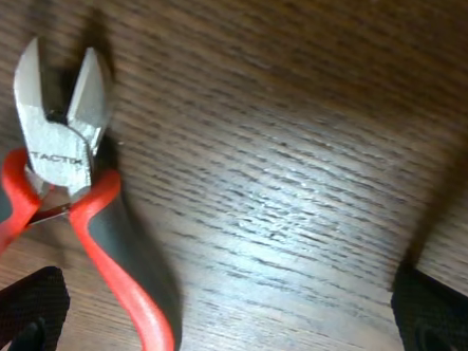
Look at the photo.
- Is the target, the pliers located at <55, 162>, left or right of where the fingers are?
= left
